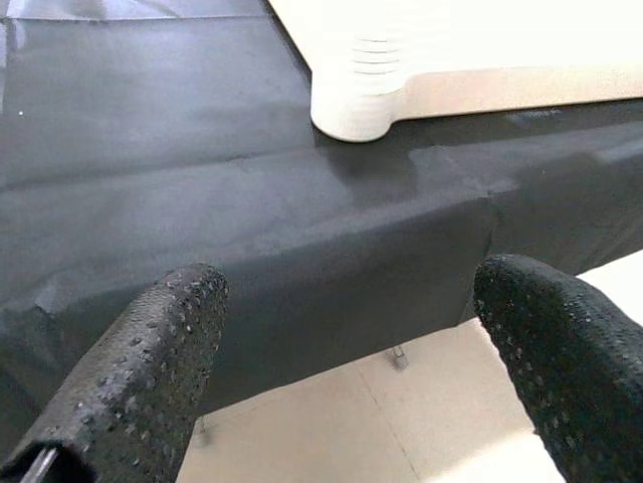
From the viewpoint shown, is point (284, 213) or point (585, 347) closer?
point (585, 347)

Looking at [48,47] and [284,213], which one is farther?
[48,47]

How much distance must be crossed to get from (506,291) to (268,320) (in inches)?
5.36

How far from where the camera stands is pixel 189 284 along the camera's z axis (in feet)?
0.270

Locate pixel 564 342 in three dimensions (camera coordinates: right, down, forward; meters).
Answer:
(0.041, 0.017, 0.070)

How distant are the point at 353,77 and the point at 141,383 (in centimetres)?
21.4

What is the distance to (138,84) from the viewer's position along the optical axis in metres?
0.259

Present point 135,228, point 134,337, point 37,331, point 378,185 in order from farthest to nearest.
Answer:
point 378,185
point 135,228
point 37,331
point 134,337

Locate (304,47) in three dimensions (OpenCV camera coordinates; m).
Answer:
(-0.016, -0.151, 0.312)

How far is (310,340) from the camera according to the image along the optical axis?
0.225 m

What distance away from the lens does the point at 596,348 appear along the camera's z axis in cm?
6.3

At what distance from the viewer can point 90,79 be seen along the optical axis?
253mm

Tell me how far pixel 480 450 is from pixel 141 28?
932 mm

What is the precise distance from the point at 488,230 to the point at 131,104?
0.750ft

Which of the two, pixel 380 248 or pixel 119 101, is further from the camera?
pixel 119 101

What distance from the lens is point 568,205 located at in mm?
253

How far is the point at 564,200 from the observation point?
0.251 meters

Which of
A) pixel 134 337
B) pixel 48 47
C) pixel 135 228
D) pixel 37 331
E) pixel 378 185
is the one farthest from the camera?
pixel 48 47

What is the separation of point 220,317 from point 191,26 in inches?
11.94

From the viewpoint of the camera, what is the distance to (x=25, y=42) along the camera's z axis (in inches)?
10.56

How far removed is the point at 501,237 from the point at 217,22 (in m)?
0.276

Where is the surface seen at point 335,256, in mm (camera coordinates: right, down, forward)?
(5, 7, 204)

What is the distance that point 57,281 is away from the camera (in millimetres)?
166
